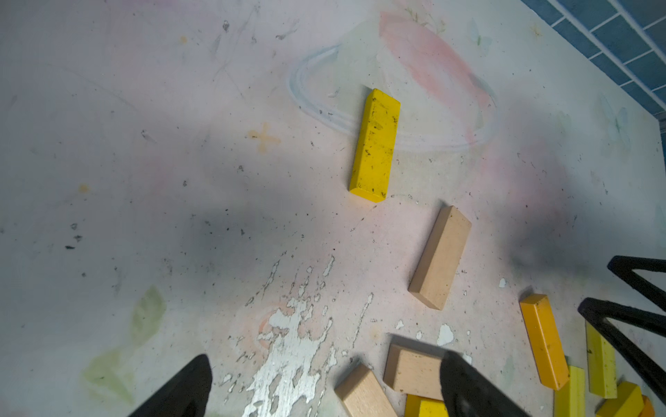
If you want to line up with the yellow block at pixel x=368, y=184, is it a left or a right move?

The answer is right.

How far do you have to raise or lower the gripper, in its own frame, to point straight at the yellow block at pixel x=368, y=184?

You'd move 27 millimetres up.

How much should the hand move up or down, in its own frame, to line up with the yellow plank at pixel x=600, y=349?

It's 179 millimetres down in the gripper's frame.

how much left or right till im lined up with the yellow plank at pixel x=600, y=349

Maybe 351 millimetres right.

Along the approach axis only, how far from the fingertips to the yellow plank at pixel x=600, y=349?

134 millimetres from the fingertips.

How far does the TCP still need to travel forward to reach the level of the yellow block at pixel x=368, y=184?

124 millimetres along the approach axis.

